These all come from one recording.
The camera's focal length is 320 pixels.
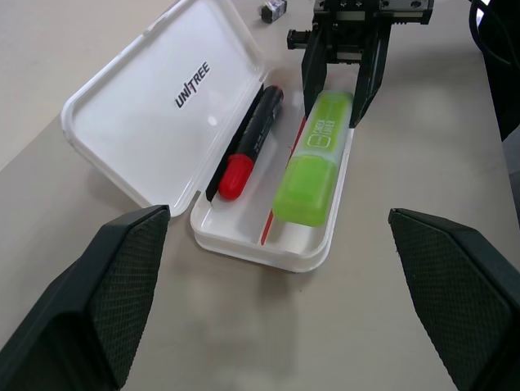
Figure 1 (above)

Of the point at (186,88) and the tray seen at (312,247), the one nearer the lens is the tray seen at (312,247).
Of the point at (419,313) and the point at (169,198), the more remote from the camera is the point at (169,198).
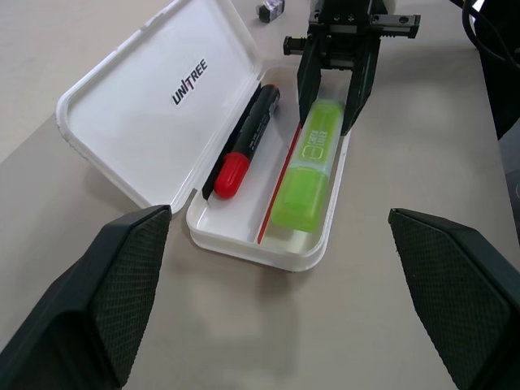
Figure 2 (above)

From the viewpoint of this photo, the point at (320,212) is 20cm away.
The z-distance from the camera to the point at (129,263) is 7cm.
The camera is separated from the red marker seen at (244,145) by 24cm.
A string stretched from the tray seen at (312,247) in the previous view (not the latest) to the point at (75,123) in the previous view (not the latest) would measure 15cm.
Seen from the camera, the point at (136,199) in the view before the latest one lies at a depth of 19cm.
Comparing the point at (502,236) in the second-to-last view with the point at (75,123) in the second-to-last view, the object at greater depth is the point at (502,236) in the second-to-last view.
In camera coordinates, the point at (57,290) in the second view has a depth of 6cm.
